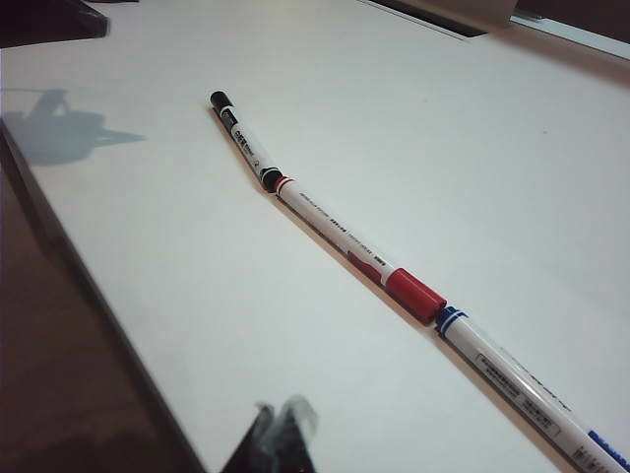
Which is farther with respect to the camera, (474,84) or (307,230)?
(474,84)

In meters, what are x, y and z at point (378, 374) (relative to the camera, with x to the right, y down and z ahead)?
(0.028, 0.067, 0.216)

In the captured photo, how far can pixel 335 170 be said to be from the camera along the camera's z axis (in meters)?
0.350

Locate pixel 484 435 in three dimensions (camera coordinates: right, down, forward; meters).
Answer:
(0.072, 0.088, 0.198)

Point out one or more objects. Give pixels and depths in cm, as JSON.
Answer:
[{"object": "blue marker", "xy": [522, 389], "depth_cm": 20.5}]

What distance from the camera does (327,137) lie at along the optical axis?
390mm

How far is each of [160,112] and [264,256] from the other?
0.207 m

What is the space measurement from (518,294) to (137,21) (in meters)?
0.570

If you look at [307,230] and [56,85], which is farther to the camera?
[56,85]

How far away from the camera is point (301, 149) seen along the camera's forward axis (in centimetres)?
37.2

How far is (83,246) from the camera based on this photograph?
0.266 metres

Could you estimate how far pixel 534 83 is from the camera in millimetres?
522

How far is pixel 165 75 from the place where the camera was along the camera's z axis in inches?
18.20

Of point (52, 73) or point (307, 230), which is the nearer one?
point (307, 230)

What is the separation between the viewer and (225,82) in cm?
46.1

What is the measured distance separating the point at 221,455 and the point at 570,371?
0.570ft

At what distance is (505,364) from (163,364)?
16.1 centimetres

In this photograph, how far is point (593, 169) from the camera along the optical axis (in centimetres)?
38.1
